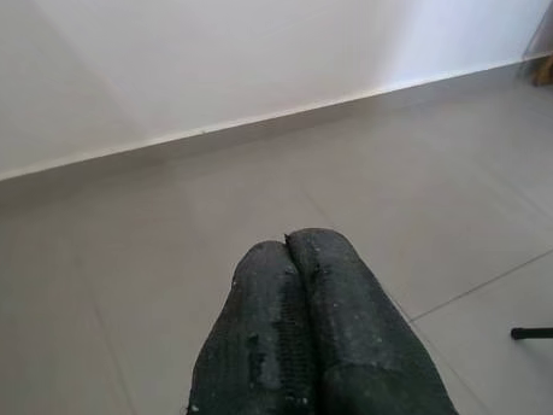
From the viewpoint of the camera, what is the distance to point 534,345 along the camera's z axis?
0.975m

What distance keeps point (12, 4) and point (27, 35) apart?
0.056m

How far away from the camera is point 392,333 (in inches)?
2.63

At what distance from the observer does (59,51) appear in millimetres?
888

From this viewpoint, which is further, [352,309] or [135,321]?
[135,321]

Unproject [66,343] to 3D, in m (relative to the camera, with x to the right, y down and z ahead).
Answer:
(-0.367, 0.238, 0.851)

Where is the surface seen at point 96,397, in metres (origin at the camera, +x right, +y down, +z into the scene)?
(-0.297, 0.314, 0.805)

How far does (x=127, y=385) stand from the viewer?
821 millimetres

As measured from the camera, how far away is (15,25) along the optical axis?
0.829 metres

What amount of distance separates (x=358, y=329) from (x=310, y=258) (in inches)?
0.67

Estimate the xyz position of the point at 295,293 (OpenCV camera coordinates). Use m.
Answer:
(0.003, 0.013, 0.072)

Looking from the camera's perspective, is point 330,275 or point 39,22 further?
point 39,22

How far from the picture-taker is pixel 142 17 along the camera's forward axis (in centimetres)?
91.9

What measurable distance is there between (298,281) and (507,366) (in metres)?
1.007

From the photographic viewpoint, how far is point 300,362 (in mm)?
63

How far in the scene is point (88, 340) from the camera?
0.859m

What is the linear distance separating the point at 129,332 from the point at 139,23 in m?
0.574

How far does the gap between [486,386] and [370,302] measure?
96.3cm

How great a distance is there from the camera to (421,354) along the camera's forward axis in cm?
6.8
